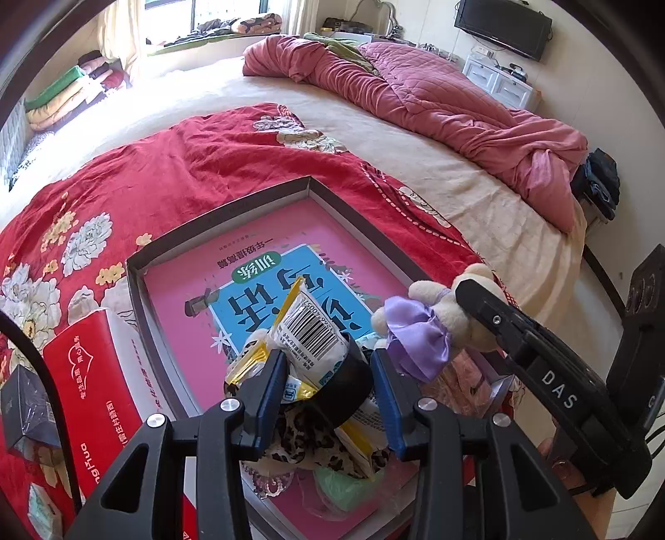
For which would a laser rangefinder at the camera measure a shorter light flight time: the pink book or the toy?
The toy.

After rotating the image 360 degrees, is the pink book on the left or right of the toy?
Left.

Suppose the toy gets packed so it sits right over the barcode. In the photo, does the toy move left or right?
Left.

If you ran a tape measure from the lens to each object, which of the pink book or the toy would give the larger reading?
The pink book.

